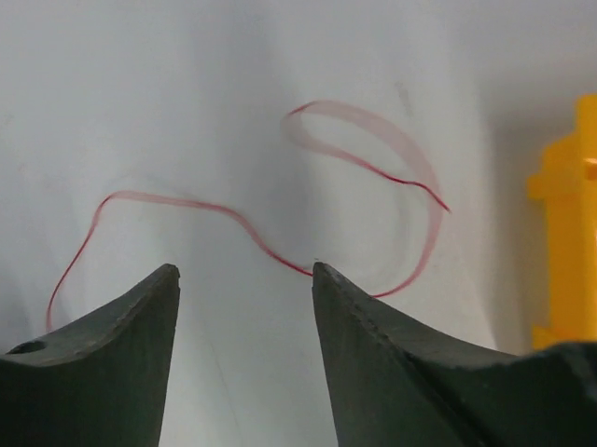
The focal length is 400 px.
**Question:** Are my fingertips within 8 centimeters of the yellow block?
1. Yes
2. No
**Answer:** 2

